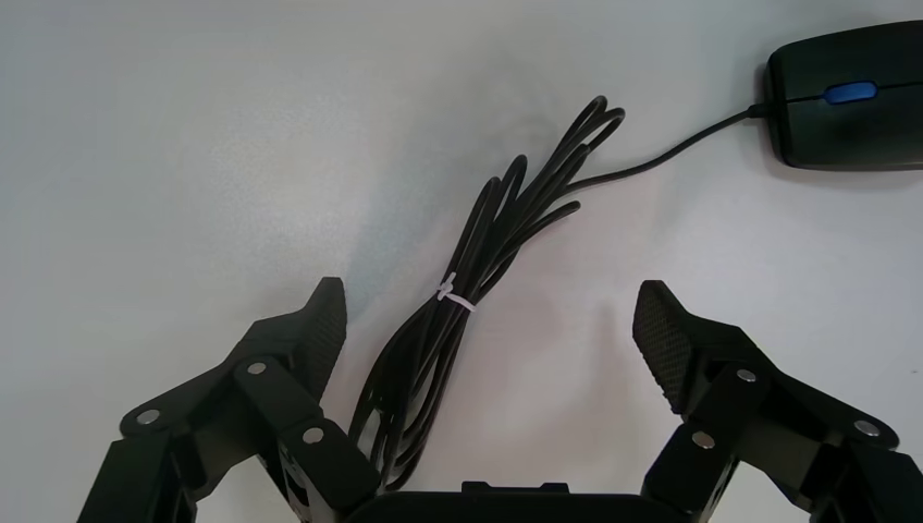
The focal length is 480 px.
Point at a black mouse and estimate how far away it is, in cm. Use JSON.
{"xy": [842, 98], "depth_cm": 18.0}
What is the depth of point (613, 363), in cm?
17.9
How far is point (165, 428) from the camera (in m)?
0.086
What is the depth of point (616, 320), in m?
0.180
